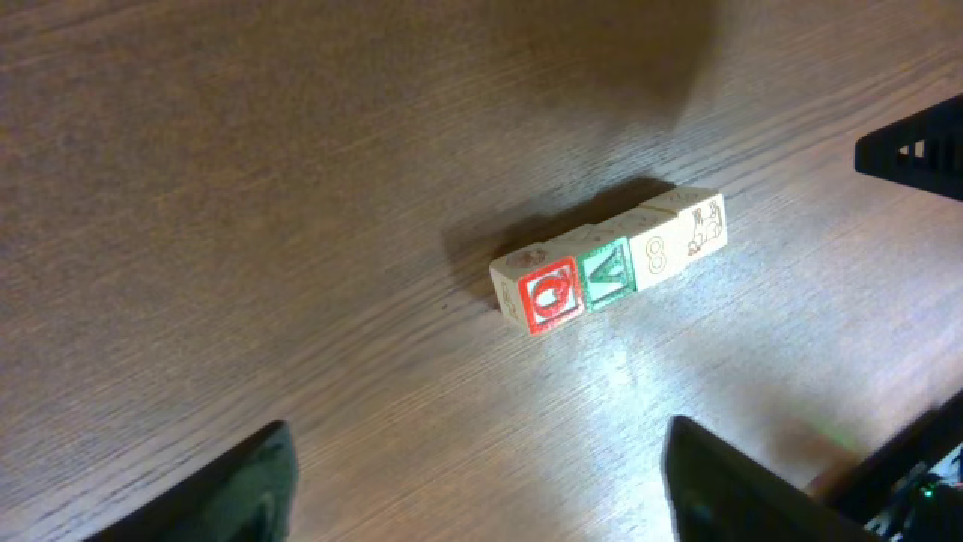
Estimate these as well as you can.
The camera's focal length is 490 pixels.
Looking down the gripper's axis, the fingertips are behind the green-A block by 0.136 meters.
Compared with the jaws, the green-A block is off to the right.
